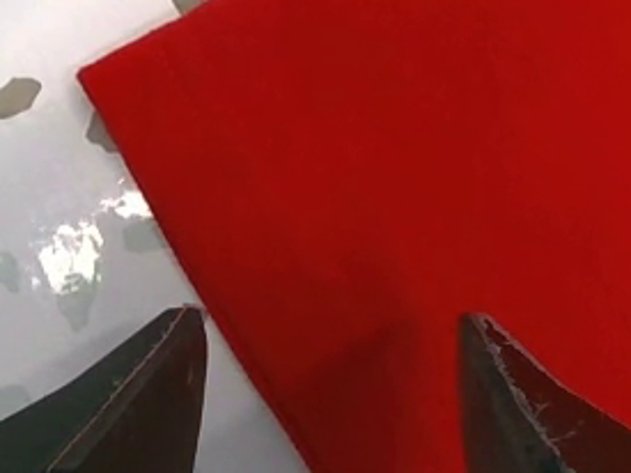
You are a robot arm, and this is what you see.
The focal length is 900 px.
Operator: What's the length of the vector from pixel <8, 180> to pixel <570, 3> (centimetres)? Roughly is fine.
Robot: 11
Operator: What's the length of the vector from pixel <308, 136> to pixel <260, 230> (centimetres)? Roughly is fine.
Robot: 2
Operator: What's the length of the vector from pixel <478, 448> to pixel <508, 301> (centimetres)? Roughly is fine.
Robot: 6
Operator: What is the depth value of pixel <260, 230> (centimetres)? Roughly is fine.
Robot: 17
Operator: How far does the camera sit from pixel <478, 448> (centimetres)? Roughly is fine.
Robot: 12
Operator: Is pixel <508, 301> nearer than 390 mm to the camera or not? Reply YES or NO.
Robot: YES.
